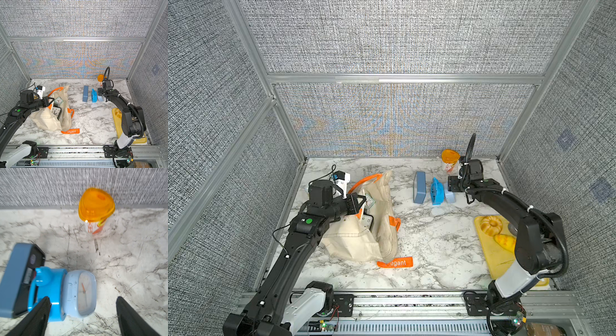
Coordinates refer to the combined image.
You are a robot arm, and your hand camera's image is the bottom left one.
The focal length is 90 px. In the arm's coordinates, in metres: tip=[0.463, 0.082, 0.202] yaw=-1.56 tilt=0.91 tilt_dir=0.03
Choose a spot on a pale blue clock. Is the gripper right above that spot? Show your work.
Pale blue clock: pixel (78, 291)
Where the gripper would land: (86, 300)
Gap right in the picture ≈ -0.016 m
Gap up in the picture ≈ 0.016 m
Picture right, in the arm's axes = (cos(yaw), sin(yaw)) = (cos(-1.56), sin(-1.56)) = (0.011, -1.000)
Picture up, in the arm's axes = (-sin(yaw), cos(yaw)) = (1.000, 0.011)
Move = gap right · picture right + gap up · picture up = -0.016 · (0.011, -1.000) + 0.016 · (1.000, 0.011) = (0.016, 0.016) m
New position = tip + move = (0.463, 0.082) + (0.016, 0.016) = (0.479, 0.098) m
Distance to move = √(0.016² + 0.016²) = 0.023 m
Lined up (within 0.02 m)? 0.023 ≥ 0.02, so no
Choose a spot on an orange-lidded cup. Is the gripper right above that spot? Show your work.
Orange-lidded cup: pixel (96, 206)
Where the gripper would land: (86, 300)
Gap right in the picture ≈ 0.026 m
Gap up in the picture ≈ 0.203 m
Picture right, in the arm's axes = (cos(yaw), sin(yaw)) = (cos(-1.56), sin(-1.56)) = (0.011, -1.000)
Picture up, in the arm's axes = (-sin(yaw), cos(yaw)) = (1.000, 0.011)
Move = gap right · picture right + gap up · picture up = 0.026 · (0.011, -1.000) + 0.203 · (1.000, 0.011) = (0.203, -0.024) m
New position = tip + move = (0.463, 0.082) + (0.203, -0.024) = (0.666, 0.058) m
Distance to move = √(0.203² + (-0.024)²) = 0.204 m
Lined up (within 0.02 m)? 0.204 ≥ 0.02, so no
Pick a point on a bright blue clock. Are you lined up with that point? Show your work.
Bright blue clock: pixel (48, 282)
Where the gripper would land: (86, 300)
Gap right in the picture ≈ -0.072 m
Gap up in the picture ≈ 0.030 m
Picture right, in the arm's axes = (cos(yaw), sin(yaw)) = (cos(-1.56), sin(-1.56)) = (0.011, -1.000)
Picture up, in the arm's axes = (-sin(yaw), cos(yaw)) = (1.000, 0.011)
Move = gap right · picture right + gap up · picture up = -0.072 · (0.011, -1.000) + 0.030 · (1.000, 0.011) = (0.029, 0.072) m
New position = tip + move = (0.463, 0.082) + (0.029, 0.072) = (0.492, 0.154) m
Distance to move = √(0.029² + 0.072²) = 0.078 m
Lined up (within 0.02 m)? 0.078 ≥ 0.02, so no
